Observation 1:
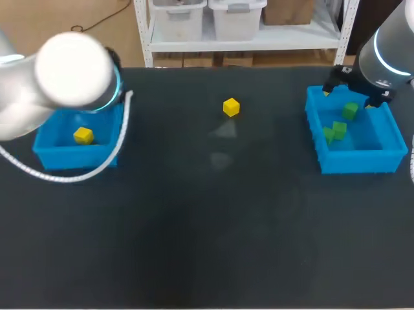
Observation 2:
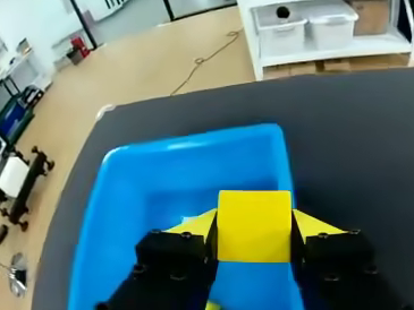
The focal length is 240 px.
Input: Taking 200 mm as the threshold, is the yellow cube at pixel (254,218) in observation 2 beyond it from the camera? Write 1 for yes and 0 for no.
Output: 0
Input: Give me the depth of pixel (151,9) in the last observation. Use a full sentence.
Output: The distance between the lens and pixel (151,9) in the last observation is 2938 mm.
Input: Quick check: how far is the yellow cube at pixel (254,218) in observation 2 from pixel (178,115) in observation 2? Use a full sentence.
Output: The 3D distance between the yellow cube at pixel (254,218) in observation 2 and pixel (178,115) in observation 2 comes to 256 mm.
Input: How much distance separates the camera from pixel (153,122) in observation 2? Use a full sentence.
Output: Pixel (153,122) in observation 2 lies at roughly 349 mm from the camera.
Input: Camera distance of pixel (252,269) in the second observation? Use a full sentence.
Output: The distance between the lens and pixel (252,269) in the second observation is 184 mm.
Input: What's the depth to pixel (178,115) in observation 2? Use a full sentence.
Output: From the lens, pixel (178,115) in observation 2 is about 338 mm away.
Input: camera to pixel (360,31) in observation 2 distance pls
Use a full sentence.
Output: In camera coordinates, pixel (360,31) in observation 2 has a depth of 1186 mm.
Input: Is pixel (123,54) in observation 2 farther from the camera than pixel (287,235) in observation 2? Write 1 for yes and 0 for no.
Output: 1
